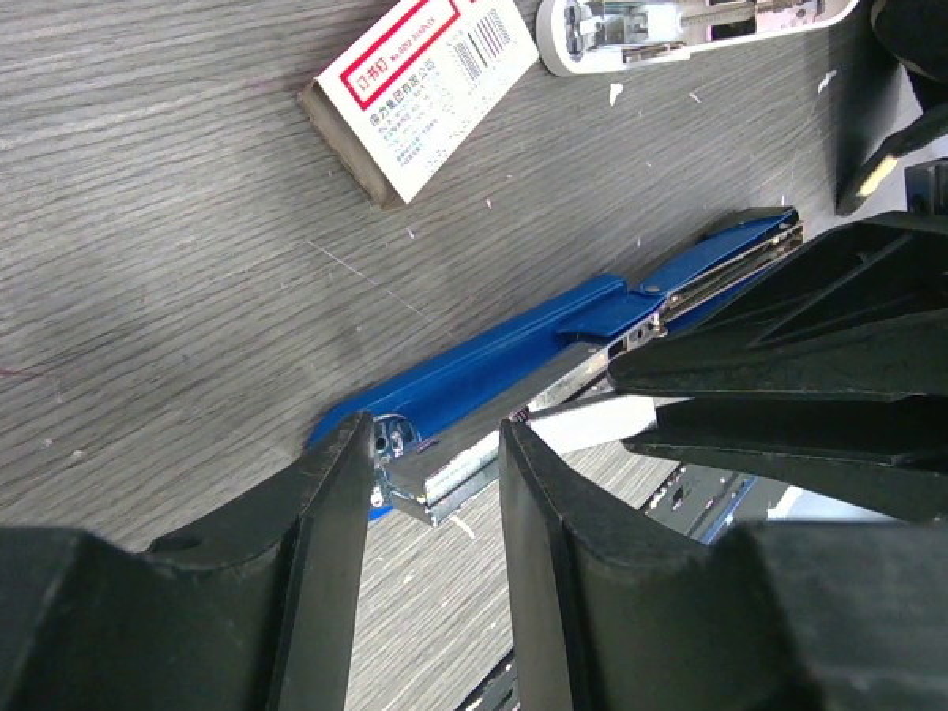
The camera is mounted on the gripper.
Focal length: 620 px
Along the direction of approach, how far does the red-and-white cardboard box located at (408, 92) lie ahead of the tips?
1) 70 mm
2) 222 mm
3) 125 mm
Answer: 1) 70 mm
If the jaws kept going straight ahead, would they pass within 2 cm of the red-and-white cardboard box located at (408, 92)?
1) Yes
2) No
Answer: 2) No
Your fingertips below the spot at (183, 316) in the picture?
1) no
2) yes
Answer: 2) yes
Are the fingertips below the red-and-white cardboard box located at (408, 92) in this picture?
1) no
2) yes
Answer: 2) yes
